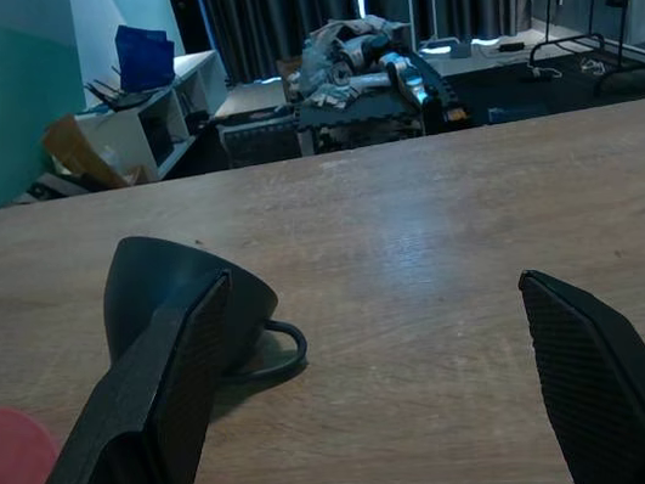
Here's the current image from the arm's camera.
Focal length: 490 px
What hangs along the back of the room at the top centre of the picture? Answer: Dark curtains hang there.
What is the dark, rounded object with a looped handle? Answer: It is a cup lying on its side.
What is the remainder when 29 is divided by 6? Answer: The remainder is 5.
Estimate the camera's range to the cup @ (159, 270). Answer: Roughly 23.7 cm
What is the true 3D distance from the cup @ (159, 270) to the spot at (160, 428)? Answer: Roughly 17.6 cm
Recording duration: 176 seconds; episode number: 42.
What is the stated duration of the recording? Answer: 176 seconds
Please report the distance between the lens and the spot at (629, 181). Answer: Roughly 36.6 cm
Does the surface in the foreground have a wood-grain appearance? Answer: Yes, it does.
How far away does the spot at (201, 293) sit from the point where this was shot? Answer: Roughly 9.3 cm
